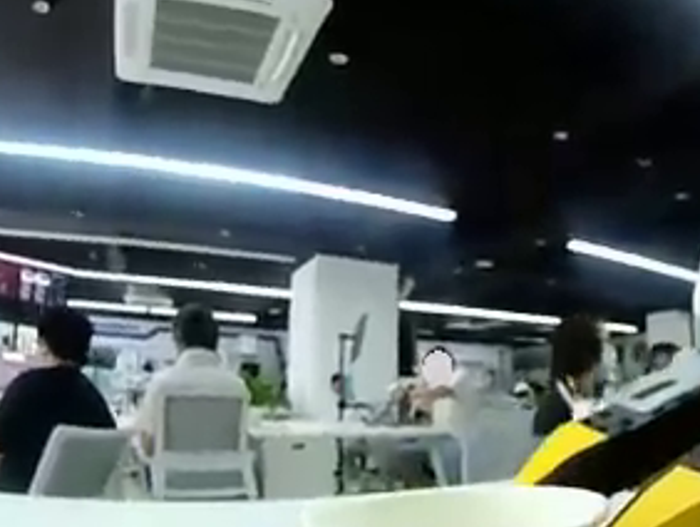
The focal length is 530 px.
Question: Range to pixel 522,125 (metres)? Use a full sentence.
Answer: In this image, the depth of pixel 522,125 is roughly 3.20 m.

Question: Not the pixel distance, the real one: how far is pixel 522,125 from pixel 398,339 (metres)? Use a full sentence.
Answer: The actual distance between pixel 522,125 and pixel 398,339 is close to 3.34 m.

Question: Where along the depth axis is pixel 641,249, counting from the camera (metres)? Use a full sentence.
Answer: Pixel 641,249 sits 4.87 m from the camera.

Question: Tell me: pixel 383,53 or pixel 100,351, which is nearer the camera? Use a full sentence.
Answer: Weighing pixel 383,53 against pixel 100,351 for camera distance, the nearer is pixel 383,53.

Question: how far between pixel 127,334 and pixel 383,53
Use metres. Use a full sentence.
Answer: Pixel 127,334 and pixel 383,53 are 4.90 m apart.

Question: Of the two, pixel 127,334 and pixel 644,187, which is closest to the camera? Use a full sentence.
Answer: When pixel 127,334 and pixel 644,187 are compared by distance to the camera, the closer is pixel 644,187.

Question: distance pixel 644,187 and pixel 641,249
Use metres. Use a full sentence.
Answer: The distance of pixel 644,187 from pixel 641,249 is about 1.42 m.

